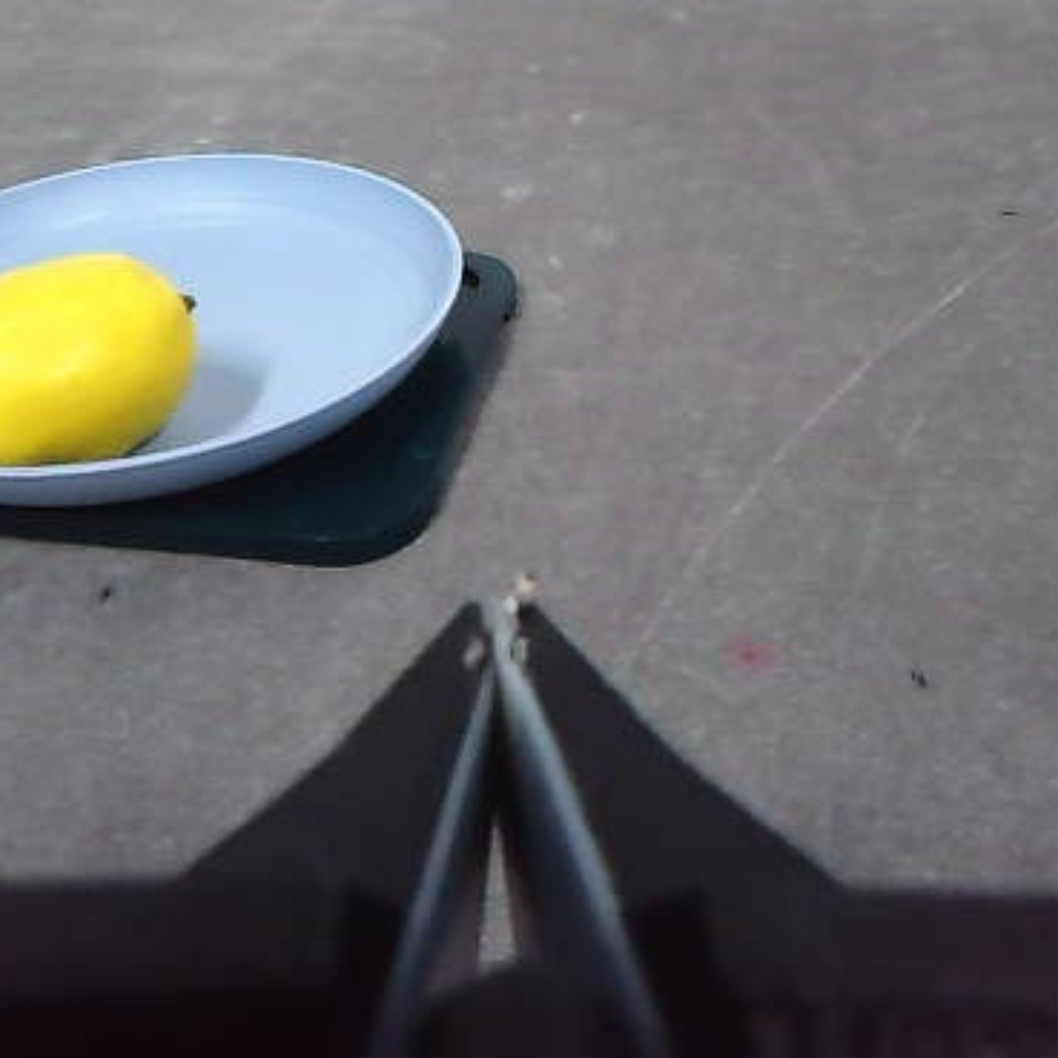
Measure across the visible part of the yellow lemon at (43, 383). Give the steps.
Real size ≈ 5.4 cm
Edges: (43, 262), (43, 463)
Apparent size = 463 - 262 = 201 px
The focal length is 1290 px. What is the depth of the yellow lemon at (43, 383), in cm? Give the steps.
Distance from the camera = focal length · real size / apparent size = 1290 · 5.4 / 201 = 34.7 cm
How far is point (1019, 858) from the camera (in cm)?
25.1
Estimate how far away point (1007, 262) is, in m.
0.452
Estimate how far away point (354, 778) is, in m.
0.092
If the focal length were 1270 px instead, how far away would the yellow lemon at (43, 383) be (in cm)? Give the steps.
Distance from the camera = focal length · real size / apparent size = 1270 · 5.4 / 201 = 34.1 cm
